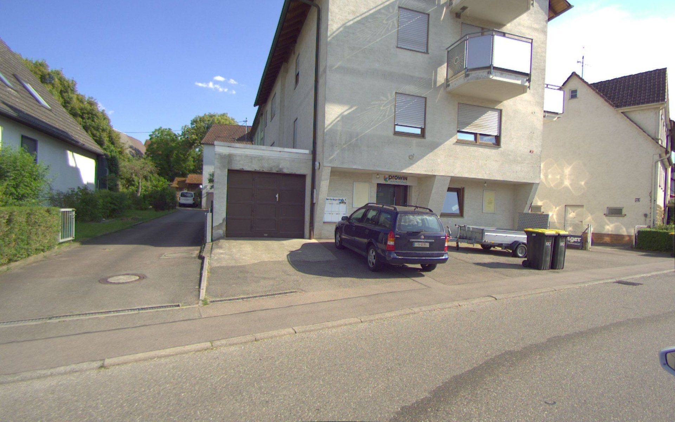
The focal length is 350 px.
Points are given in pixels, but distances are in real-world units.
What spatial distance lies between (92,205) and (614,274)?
2075 centimetres

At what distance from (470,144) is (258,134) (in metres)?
19.0

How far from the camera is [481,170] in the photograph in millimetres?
12846

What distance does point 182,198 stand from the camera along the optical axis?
4267cm

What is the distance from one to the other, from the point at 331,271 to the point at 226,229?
5.06 metres

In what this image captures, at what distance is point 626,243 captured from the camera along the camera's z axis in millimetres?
18947

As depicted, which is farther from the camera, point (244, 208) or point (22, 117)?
point (22, 117)

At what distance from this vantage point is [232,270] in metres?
7.11

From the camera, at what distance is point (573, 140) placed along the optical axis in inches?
865

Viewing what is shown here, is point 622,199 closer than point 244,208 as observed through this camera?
No

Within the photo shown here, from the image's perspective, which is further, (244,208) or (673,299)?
(244,208)

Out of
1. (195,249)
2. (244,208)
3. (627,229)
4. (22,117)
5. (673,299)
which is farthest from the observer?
(627,229)

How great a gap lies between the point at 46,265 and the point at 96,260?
32.8 inches

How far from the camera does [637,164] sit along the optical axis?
64.9 ft

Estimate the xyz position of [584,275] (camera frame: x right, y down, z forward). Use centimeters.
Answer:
(618, 150, 874)

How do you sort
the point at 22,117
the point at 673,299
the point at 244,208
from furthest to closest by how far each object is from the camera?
the point at 22,117
the point at 244,208
the point at 673,299

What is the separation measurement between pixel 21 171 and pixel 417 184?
12233mm

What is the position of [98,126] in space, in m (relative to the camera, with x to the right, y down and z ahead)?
(-21.56, -7.46, 30.87)

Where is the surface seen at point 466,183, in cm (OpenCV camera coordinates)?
(505, -115, 1386)

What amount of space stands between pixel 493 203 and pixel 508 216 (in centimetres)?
99

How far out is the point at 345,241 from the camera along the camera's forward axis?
9.69 metres

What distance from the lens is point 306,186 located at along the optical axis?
11.7 meters

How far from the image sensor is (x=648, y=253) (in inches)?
621
